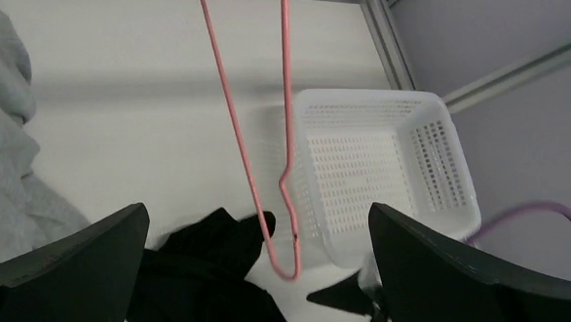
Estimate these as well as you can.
Would swinging the camera right bring the garment at column 4, row 213 closer to the middle of the image?
No.
Was the camera aimed too far left to have the garment at column 4, row 213 centred?
No.
